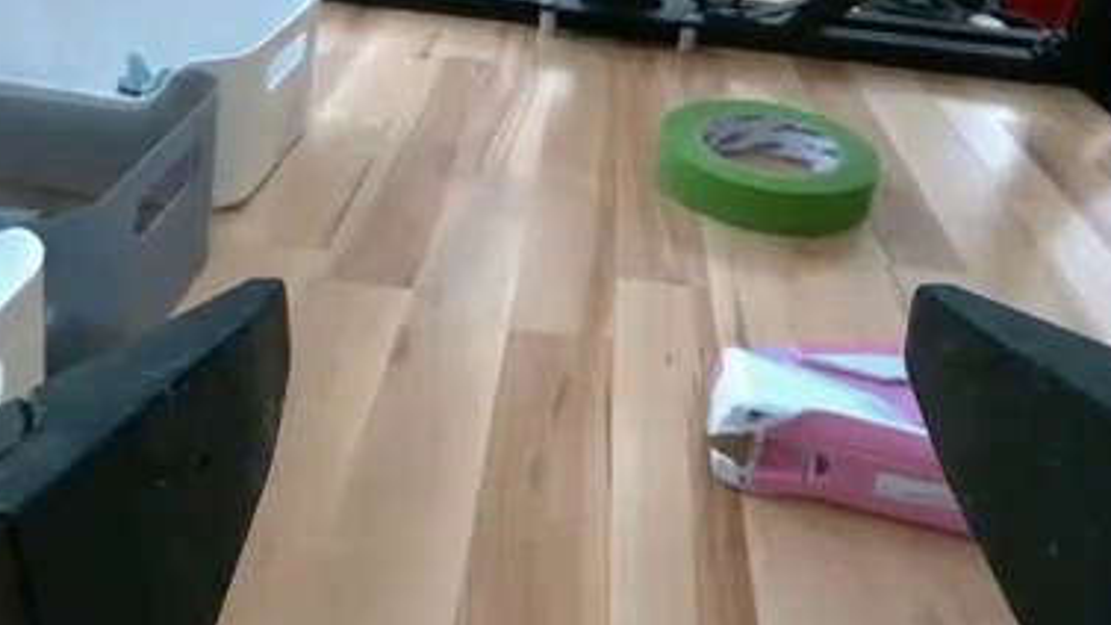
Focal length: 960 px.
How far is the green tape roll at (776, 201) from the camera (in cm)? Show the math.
Real size ≈ 11.5 cm
Edge pixels: (661, 144), (873, 191)
Size in the image = √((873 - 661)² + (191 - 144)²) = 217 px
Depth = focal length · real size / size in the image = 960 · 11.5 / 217 = 50.9 cm
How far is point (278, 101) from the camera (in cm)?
48.3
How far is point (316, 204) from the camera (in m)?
0.478
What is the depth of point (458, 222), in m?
0.476
